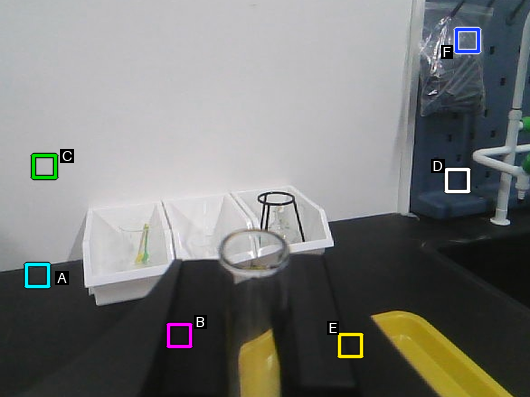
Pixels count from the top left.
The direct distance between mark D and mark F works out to 364mm.
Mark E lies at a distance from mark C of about 927mm.
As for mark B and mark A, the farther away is mark A.
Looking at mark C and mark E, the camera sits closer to mark E.
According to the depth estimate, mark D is 1209mm from the camera.
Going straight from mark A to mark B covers 933mm.
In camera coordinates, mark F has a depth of 1044mm.
